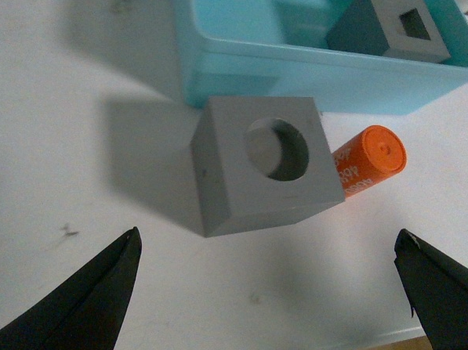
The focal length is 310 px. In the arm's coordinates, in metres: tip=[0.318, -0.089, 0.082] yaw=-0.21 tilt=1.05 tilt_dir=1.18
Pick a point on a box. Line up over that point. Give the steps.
Box: pixel (218, 61)
Going straight down, the gripper lands at: (176, 290)
Gap right in the picture ≈ 0.001 m
Gap up in the picture ≈ 0.154 m
Picture right, in the arm's axes = (cos(yaw), sin(yaw)) = (cos(-0.21), sin(-0.21)) = (0.978, -0.208)
Picture up, in the arm's axes = (-sin(yaw), cos(yaw)) = (0.208, 0.978)
Move = gap right × picture right + gap up × picture up = 0.001 × (0.978, -0.208) + 0.154 × (0.208, 0.978) = (0.033, 0.150) m
Goal = tip + move = (0.318, -0.089) + (0.033, 0.150) = (0.351, 0.061) m
Length of the move = √(0.033² + 0.150²) = 0.154 m
Lined up before moving (within 0.02 m)? 0.154 ≥ 0.02, so no
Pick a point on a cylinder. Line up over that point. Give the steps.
Cylinder: pixel (371, 160)
Going straight down, the gripper lands at: (176, 290)
Gap right in the picture ≈ 0.127 m
Gap up in the picture ≈ 0.093 m
Picture right, in the arm's axes = (cos(yaw), sin(yaw)) = (cos(-0.21), sin(-0.21)) = (0.978, -0.208)
Picture up, in the arm's axes = (-sin(yaw), cos(yaw)) = (0.208, 0.978)
Move = gap right × picture right + gap up × picture up = 0.127 × (0.978, -0.208) + 0.093 × (0.208, 0.978) = (0.144, 0.065) m
Goal = tip + move = (0.318, -0.089) + (0.144, 0.065) = (0.462, -0.024) m
Length of the move = √(0.144² + 0.065²) = 0.158 m
Lined up before moving (within 0.02 m)? 0.158 ≥ 0.02, so no
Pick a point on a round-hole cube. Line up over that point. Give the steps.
Round-hole cube: pixel (262, 162)
Going straight down, the gripper lands at: (176, 290)
Gap right in the picture ≈ 0.042 m
Gap up in the picture ≈ 0.082 m
Picture right, in the arm's axes = (cos(yaw), sin(yaw)) = (cos(-0.21), sin(-0.21)) = (0.978, -0.208)
Picture up, in the arm's axes = (-sin(yaw), cos(yaw)) = (0.208, 0.978)
Move = gap right × picture right + gap up × picture up = 0.042 × (0.978, -0.208) + 0.082 × (0.208, 0.978) = (0.058, 0.071) m
Goal = tip + move = (0.318, -0.089) + (0.058, 0.071) = (0.376, -0.018) m
Length of the move = √(0.058² + 0.071²) = 0.092 m
Lined up before moving (within 0.02 m)? 0.092 ≥ 0.02, so no
